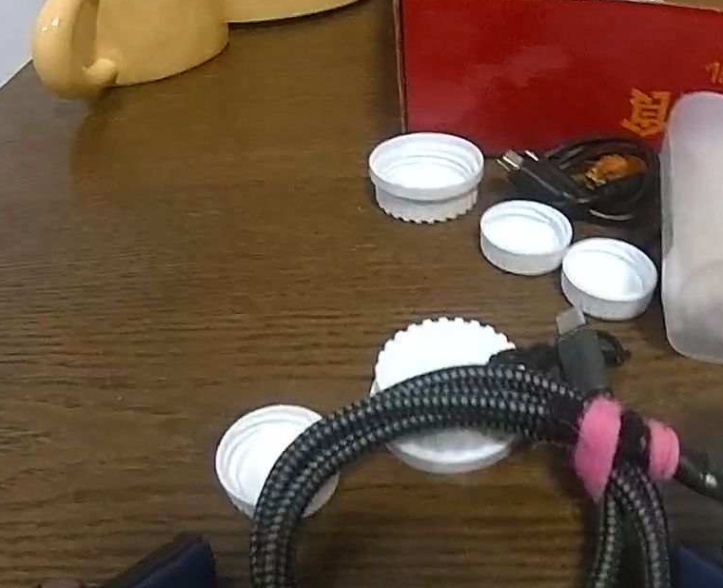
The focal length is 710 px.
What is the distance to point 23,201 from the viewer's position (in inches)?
11.58

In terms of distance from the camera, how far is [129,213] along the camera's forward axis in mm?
275

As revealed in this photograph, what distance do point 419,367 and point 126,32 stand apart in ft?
0.931

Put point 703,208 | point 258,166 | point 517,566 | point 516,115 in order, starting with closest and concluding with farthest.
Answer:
point 517,566
point 703,208
point 516,115
point 258,166

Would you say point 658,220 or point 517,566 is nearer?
point 517,566

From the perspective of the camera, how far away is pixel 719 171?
0.183 metres

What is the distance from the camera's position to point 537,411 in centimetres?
14.8

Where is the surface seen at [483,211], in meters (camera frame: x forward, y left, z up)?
(0.250, -0.043, 0.030)

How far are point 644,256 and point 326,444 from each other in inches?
4.83

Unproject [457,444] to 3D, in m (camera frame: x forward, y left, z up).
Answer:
(0.163, -0.022, -0.035)

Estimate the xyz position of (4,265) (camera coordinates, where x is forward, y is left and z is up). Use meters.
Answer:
(0.257, 0.142, 0.014)

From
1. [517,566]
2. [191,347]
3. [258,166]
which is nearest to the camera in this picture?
[517,566]

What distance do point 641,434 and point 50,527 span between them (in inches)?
5.78

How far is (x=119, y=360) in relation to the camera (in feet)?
0.691

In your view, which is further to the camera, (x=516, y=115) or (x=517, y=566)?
(x=516, y=115)

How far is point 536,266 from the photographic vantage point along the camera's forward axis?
0.219 metres

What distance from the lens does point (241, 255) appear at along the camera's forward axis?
24.4cm

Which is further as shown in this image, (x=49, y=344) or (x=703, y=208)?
(x=49, y=344)

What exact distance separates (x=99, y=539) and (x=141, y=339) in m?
0.072

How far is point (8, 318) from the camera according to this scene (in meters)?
0.232

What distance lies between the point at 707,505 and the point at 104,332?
0.186 meters

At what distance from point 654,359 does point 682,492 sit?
0.046 meters

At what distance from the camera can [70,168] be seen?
0.311 metres
